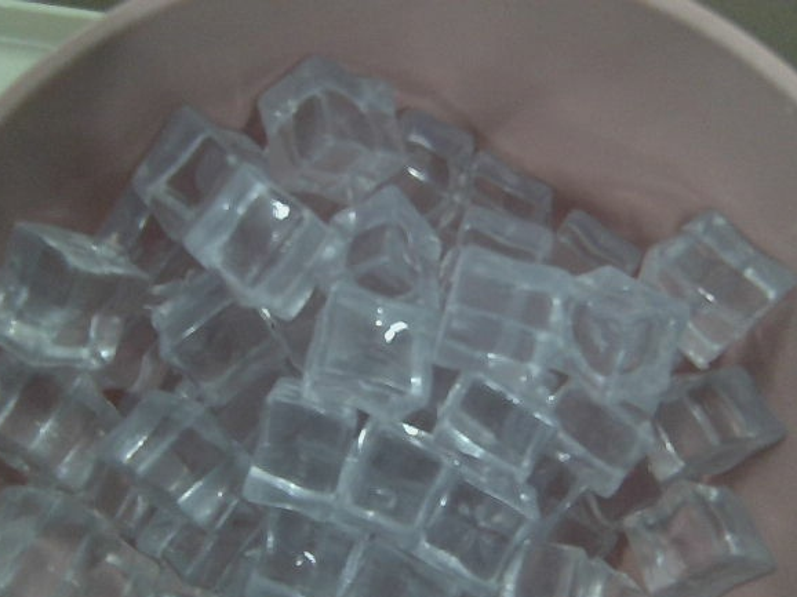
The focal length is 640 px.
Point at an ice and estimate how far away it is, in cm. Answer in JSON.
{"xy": [709, 268], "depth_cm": 13.8}
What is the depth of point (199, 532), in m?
0.14
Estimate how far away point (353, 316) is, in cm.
13.6
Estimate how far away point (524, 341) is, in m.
0.14
